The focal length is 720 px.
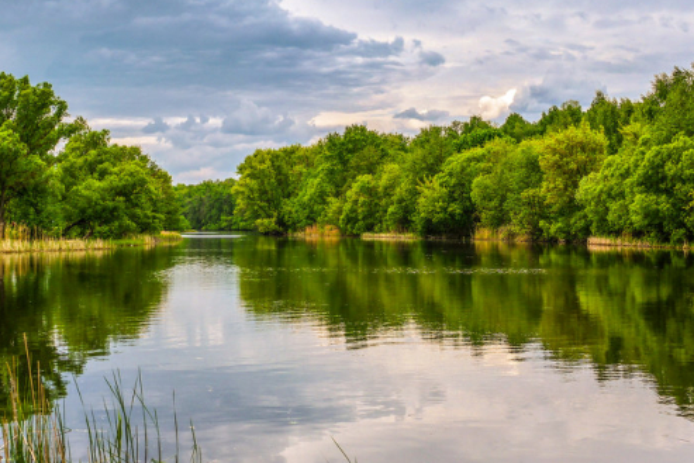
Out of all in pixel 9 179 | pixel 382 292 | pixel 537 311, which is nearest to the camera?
pixel 537 311

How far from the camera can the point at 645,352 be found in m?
16.2

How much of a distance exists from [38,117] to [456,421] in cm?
6803

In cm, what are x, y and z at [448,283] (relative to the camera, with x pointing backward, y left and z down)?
(-3347, -461, 237)

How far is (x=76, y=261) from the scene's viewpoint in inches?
2030

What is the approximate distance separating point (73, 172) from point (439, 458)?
243 feet

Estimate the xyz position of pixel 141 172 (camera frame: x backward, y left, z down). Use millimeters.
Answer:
(-78383, 22604, -6497)

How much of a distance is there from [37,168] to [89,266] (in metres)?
23.6

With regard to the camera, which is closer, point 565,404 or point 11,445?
point 11,445

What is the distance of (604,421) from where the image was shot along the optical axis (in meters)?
10.8

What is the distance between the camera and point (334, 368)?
14.5 metres

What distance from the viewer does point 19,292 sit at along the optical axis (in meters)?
28.0

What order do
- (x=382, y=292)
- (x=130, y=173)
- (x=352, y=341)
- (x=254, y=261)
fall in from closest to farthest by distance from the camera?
(x=352, y=341) → (x=382, y=292) → (x=254, y=261) → (x=130, y=173)

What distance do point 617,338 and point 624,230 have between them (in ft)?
192

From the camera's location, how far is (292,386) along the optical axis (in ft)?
42.4

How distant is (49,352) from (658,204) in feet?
194

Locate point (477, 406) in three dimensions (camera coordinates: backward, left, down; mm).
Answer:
(-11702, -2064, 2762)

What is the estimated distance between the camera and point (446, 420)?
10.9m

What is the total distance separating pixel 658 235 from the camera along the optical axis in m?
68.5

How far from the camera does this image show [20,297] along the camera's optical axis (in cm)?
2606

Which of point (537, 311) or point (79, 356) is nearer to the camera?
point (79, 356)

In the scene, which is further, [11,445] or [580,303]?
[580,303]

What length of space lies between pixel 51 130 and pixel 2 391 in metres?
64.6
